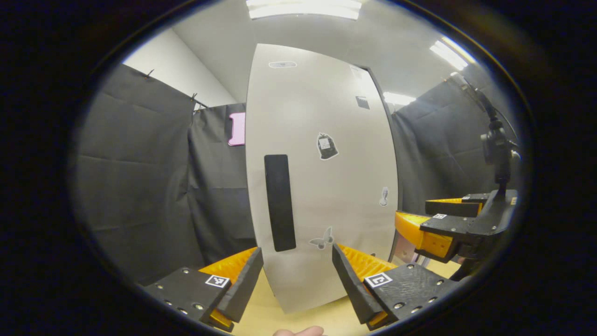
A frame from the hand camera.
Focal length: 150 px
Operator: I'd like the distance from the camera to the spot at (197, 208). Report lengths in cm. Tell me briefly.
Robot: The spot at (197, 208) appears at a camera distance of 82.3 cm.
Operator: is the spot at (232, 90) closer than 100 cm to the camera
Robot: No.
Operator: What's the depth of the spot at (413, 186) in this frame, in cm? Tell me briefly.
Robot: Relative to the camera, the spot at (413, 186) sits at a depth of 95.8 cm.
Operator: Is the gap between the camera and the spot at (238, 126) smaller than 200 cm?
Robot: Yes.
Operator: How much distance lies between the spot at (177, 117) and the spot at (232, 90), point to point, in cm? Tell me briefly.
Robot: The Euclidean distance from the spot at (177, 117) to the spot at (232, 90) measures 191.3 cm.
